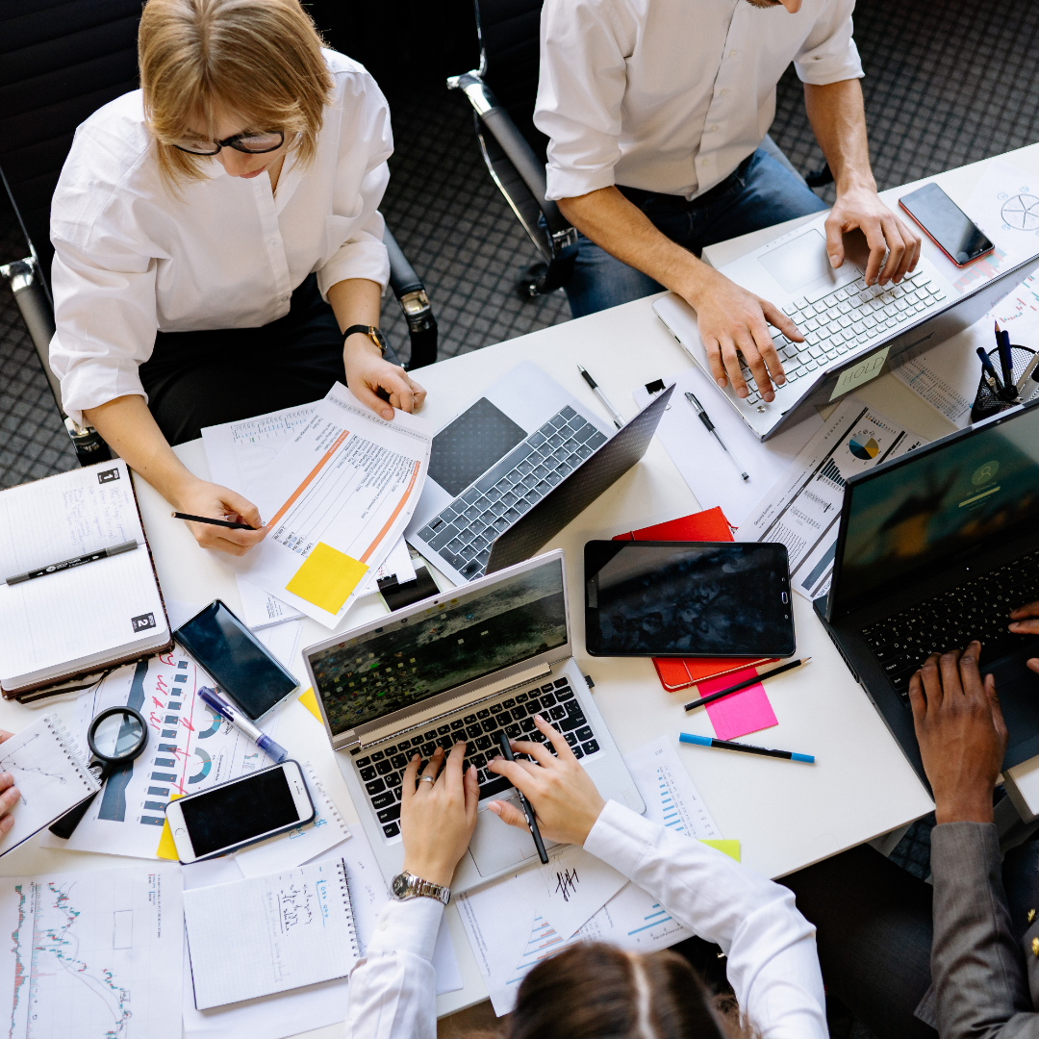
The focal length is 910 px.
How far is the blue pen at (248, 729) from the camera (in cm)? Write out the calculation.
Edge pixels: (200, 687), (284, 759)
Actual size parallel to the image plane ≈ 14.6 cm
Size in the image = sqrt((284 - 200)^2 + (759 - 687)^2) = 111 px
Distance from the camera = focal length * actual size / size in the image = 910 * 14.6 / 111 = 119.7 cm
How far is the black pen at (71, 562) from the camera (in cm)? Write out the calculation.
Edge pixels: (7, 582), (137, 543)
Actual size parallel to the image plane ≈ 18.9 cm
Size in the image = sqrt((137 - 7)^2 + (582 - 543)^2) = 136 px
Distance from the camera = focal length * actual size / size in the image = 910 * 18.9 / 136 = 126.5 cm
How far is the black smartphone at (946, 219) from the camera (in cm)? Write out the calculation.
Edge pixels: (914, 190), (977, 258)
Actual size parallel to the image plane ≈ 15.8 cm
Size in the image = sqrt((977 - 914)^2 + (258 - 190)^2) = 93 px
Distance from the camera = focal length * actual size / size in the image = 910 * 15.8 / 93 = 154.6 cm
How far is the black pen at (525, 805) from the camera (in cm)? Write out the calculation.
Edge pixels: (499, 731), (547, 863)
Actual size parallel to the image plane ≈ 17.6 cm
Size in the image = sqrt((547 - 499)^2 + (863 - 731)^2) = 140 px
Distance from the camera = focal length * actual size / size in the image = 910 * 17.6 / 140 = 114.4 cm
